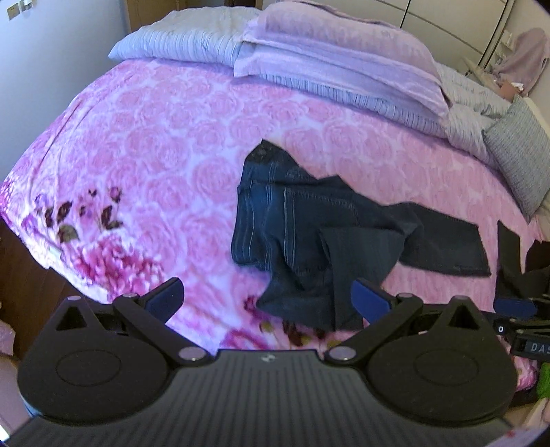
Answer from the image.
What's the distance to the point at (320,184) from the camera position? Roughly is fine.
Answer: 0.50 m
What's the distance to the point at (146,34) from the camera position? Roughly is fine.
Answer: 0.78 m
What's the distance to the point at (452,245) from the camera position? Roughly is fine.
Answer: 0.56 m
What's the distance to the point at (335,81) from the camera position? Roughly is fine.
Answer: 0.73 m
